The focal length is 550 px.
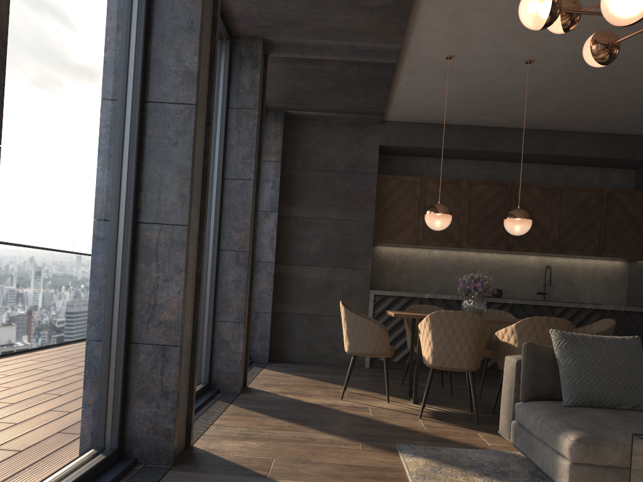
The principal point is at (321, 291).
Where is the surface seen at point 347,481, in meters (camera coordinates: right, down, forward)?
(0.13, 0.93, 2.72)

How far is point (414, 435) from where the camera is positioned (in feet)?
12.0

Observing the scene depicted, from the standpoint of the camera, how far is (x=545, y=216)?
6951mm

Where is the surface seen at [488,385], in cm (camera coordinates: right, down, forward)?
(181, 102, 601)

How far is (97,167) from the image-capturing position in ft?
7.77

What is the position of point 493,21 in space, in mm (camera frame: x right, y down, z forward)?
(1310, -2067, 4230)

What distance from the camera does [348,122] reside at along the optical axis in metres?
6.87

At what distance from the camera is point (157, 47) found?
9.02 ft

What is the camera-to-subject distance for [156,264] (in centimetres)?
276

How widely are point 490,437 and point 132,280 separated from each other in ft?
8.33

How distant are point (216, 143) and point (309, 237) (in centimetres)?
252

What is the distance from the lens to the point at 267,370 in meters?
6.06

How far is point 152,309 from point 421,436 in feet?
6.43

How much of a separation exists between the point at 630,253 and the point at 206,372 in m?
5.46

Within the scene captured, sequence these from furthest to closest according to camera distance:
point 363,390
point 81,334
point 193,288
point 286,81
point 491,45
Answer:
point 286,81 → point 363,390 → point 491,45 → point 193,288 → point 81,334

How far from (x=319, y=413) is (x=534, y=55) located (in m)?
3.53

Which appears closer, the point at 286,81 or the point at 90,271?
the point at 90,271

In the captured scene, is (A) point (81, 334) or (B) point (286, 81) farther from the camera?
(B) point (286, 81)

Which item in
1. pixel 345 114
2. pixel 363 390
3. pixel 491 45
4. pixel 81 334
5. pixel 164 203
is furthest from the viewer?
pixel 345 114

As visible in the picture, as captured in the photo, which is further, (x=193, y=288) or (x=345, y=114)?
(x=345, y=114)

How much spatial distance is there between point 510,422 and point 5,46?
3.17m

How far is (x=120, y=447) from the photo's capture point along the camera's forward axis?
2732mm

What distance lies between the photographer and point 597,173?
7.27 metres
